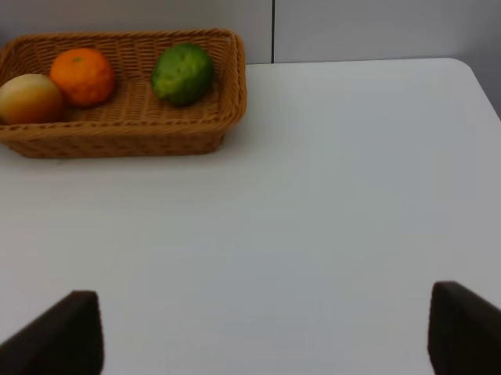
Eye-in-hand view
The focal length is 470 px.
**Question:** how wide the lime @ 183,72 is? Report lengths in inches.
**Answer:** 2.7 in.

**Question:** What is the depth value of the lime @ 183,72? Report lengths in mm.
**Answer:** 560 mm.

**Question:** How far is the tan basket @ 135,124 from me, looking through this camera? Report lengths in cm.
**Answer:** 49.3 cm.

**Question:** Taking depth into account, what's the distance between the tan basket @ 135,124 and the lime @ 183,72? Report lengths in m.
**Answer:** 0.106 m.

